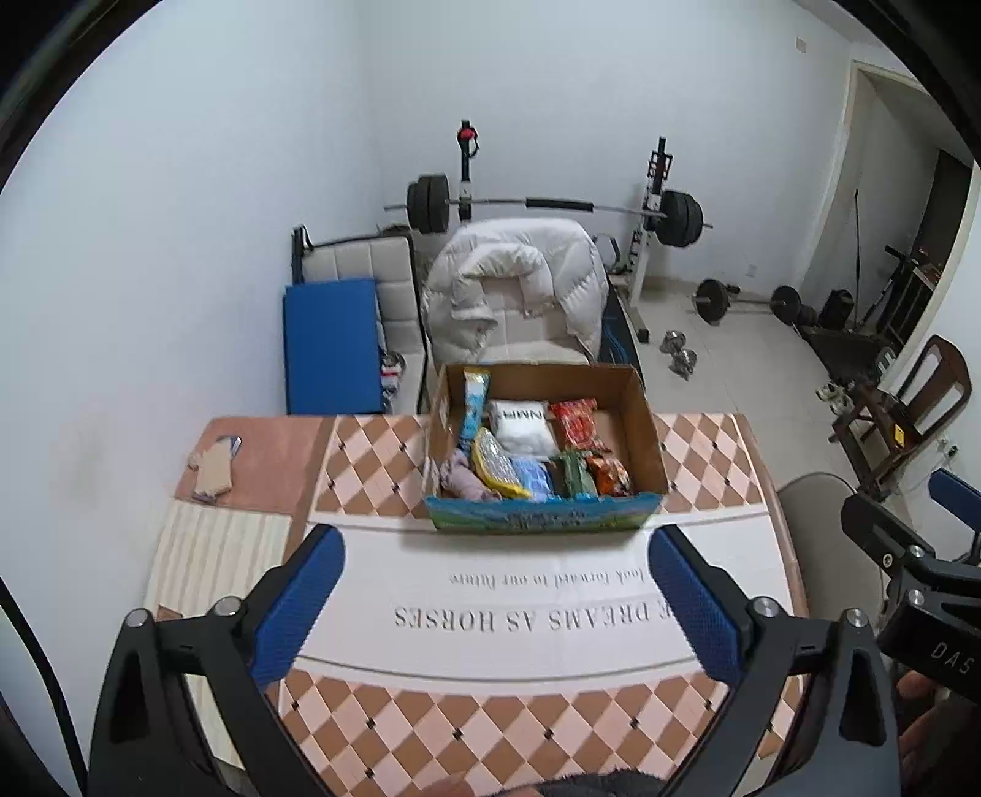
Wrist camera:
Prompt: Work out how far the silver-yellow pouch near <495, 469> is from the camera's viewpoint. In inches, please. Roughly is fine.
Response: 21 inches

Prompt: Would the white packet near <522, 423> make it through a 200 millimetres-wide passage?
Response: yes

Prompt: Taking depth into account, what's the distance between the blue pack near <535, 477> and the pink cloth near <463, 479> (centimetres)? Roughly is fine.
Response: 11 centimetres

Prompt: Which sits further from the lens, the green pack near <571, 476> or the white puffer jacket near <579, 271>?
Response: the white puffer jacket

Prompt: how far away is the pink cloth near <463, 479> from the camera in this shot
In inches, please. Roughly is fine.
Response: 21 inches

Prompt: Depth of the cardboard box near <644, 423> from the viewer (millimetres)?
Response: 562 millimetres

